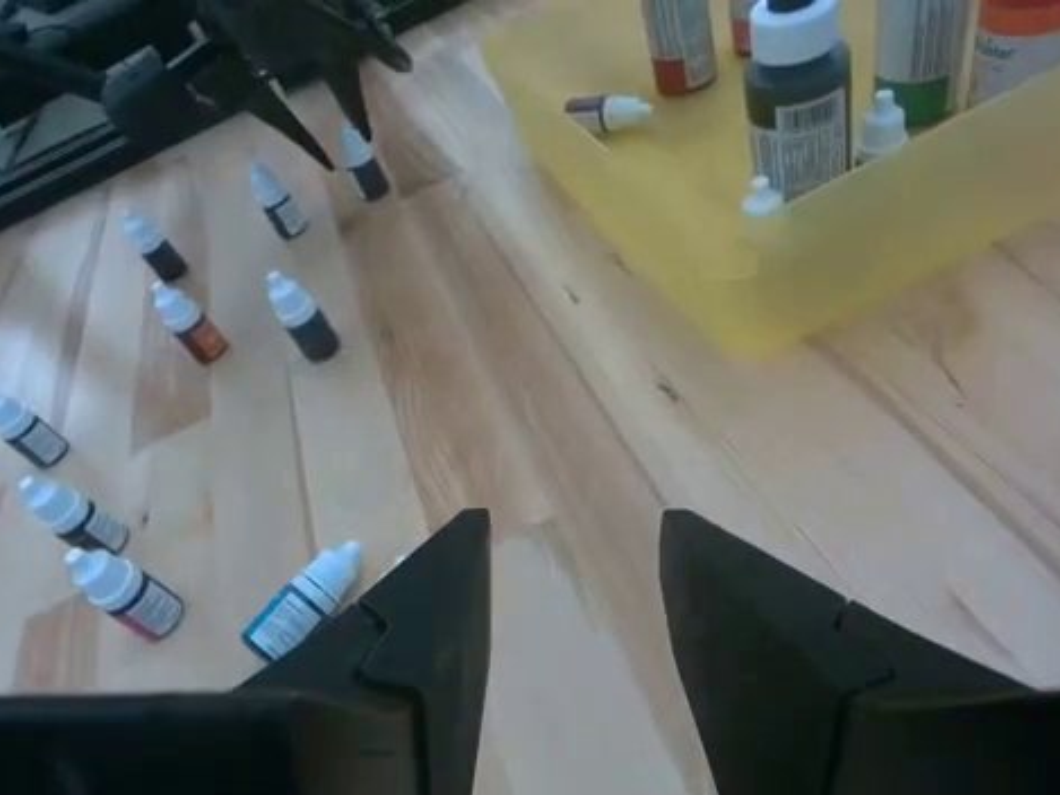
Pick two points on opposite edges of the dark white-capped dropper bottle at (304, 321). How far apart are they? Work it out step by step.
Actual size ≈ 4.9 cm
Edge pixels: (271, 271), (328, 357)
Size in pixels = √((328 - 271)² + (357 - 271)²) = 103 px
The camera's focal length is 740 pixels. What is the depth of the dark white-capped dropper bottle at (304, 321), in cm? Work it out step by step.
Depth = focal length × actual size / size in pixels = 740 × 4.9 / 103 = 35.2 cm
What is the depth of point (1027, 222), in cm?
27.0
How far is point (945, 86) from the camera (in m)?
0.32
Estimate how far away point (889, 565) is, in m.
0.21
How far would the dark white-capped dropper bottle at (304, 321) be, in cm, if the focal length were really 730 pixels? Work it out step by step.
Depth = focal length × actual size / size in pixels = 730 × 4.9 / 103 = 34.7 cm
